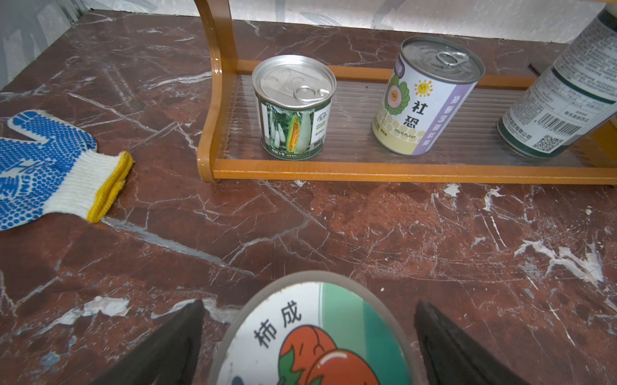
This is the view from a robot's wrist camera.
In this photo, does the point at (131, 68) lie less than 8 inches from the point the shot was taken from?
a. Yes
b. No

b

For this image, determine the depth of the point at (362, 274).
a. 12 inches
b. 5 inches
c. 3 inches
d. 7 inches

d

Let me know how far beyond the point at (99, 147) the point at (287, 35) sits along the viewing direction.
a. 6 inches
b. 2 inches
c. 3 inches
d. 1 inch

a

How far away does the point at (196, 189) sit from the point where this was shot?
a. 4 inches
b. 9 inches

b

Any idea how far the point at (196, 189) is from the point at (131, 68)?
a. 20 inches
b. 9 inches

b

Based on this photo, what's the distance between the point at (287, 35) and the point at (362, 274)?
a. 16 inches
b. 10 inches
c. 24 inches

a

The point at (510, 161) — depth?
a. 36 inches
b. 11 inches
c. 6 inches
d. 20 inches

b

